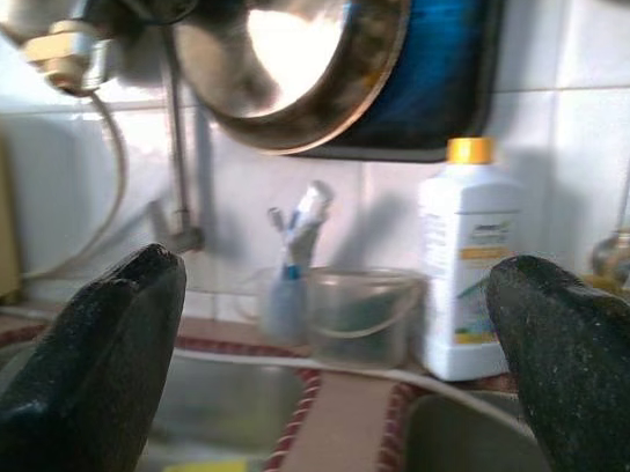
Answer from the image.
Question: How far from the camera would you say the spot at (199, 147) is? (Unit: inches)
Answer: 23.1 inches

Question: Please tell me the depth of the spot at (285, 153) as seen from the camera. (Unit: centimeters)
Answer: 53.0 centimeters

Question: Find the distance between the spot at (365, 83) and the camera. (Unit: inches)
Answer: 18.0 inches

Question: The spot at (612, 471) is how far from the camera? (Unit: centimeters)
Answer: 6.4 centimeters

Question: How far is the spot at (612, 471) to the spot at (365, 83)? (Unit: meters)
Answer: 0.433 meters

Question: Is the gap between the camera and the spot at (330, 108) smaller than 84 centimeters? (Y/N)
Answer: Y

